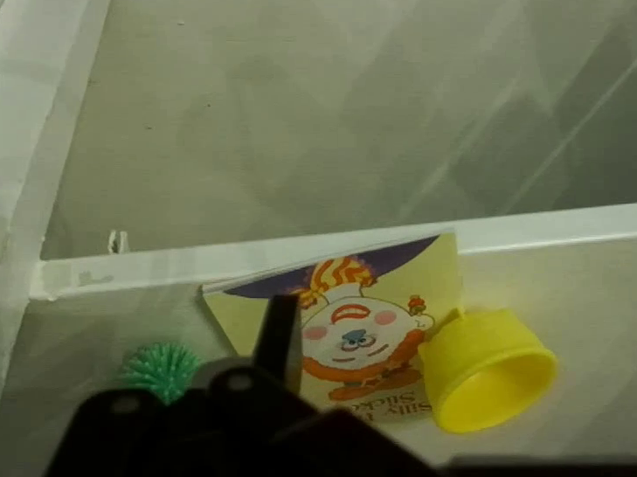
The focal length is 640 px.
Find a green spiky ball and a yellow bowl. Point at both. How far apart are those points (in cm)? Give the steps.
Green spiky ball: pixel (162, 369), depth ≈ 26.1 cm
Yellow bowl: pixel (488, 369), depth ≈ 28.3 cm
Offset across the image ≈ 13.8 cm
Depth offset = 28.3 − 26.1 = 2.2 cm
Straight-line distance = √(offset across the image² + depth offset²) = √(13.8² + 2.2²) = 14.0 cm
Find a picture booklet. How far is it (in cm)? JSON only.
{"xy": [360, 339], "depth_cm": 29.2}
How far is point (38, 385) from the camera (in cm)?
28.2
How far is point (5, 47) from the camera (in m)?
0.327
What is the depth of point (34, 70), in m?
0.313
